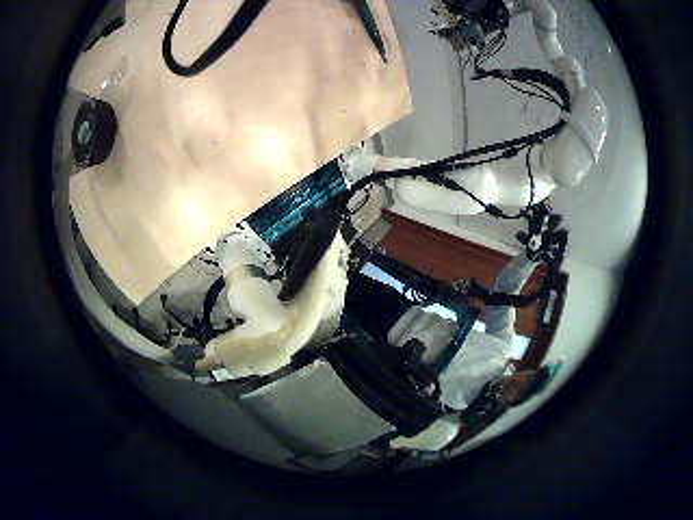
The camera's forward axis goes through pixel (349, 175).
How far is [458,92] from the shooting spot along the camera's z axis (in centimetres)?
83.7

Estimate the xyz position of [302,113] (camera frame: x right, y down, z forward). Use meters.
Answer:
(-0.114, -0.153, 0.378)

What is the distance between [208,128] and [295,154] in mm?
204

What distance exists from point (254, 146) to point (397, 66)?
2.028ft

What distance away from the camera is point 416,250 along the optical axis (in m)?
1.44

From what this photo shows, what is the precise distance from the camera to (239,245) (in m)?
0.34

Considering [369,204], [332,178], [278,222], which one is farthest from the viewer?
[369,204]

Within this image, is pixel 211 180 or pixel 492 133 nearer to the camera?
pixel 211 180

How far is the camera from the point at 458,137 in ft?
3.29

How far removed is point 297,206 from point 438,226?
150.2 centimetres

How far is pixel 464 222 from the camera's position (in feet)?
4.31

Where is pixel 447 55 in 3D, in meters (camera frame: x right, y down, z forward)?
(0.593, -0.732, 0.744)

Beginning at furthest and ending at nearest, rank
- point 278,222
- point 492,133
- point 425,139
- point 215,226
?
point 425,139 → point 492,133 → point 278,222 → point 215,226

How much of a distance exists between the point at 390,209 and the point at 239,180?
181.7 cm

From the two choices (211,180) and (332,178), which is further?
(332,178)

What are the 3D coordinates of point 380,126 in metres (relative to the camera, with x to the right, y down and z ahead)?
(0.113, -0.181, 0.578)

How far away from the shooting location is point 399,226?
1.76m

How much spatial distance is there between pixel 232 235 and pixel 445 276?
150.7 cm

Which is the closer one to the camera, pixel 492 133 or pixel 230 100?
pixel 230 100

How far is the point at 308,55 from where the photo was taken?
350mm

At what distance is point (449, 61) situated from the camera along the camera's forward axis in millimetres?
760

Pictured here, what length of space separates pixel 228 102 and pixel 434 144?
4.230 ft

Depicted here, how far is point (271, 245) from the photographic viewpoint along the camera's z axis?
44.1cm
